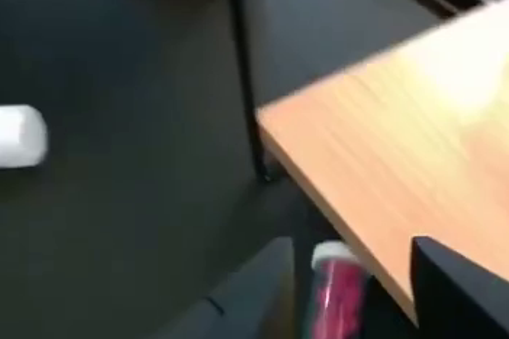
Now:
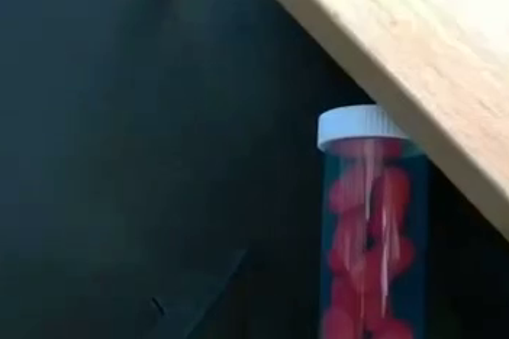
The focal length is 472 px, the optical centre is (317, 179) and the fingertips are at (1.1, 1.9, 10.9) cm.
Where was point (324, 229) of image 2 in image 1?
[309, 310]
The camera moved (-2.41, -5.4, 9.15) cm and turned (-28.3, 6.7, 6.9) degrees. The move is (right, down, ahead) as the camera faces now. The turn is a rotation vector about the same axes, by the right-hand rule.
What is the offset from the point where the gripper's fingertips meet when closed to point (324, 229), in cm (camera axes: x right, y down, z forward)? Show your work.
Same point in image 1: (309, 310)
Lens distortion: small
Without the rotation = (309, 310) rotated by (28.3, -6.7, -6.9) degrees = (254, 76)
Shift in y = 76 − 229 = -153 px
Pixels from centre = 76 − 179 = -103 px
Depth = (focal length × move down − pixels from centre × move ahead) ÷ shift = (472 × (-5.4) − (-103) × 9.15) ÷ (-153) = (-2548.8 − (-942.45)) ÷ (-153) = -1606.35 ÷ (-153) = 10.5 cm
Right of the camera = (x − centre x) × depth ÷ focal length = (324 − 317) × 10.5 ÷ 472 = 0.2 cm
Down from the camera = (y − centre y) × depth ÷ focal length = (229 − 179) × 10.5 ÷ 472 = 1.1 cm
From the fingertips = (right, down, depth) − fingertips = (0.2, 1.1, 10.5) − (1.1, 1.9, 10.9) = (-0.9, -0.8, -0.4) cm
Would the fingertips close on that exact spot? yes
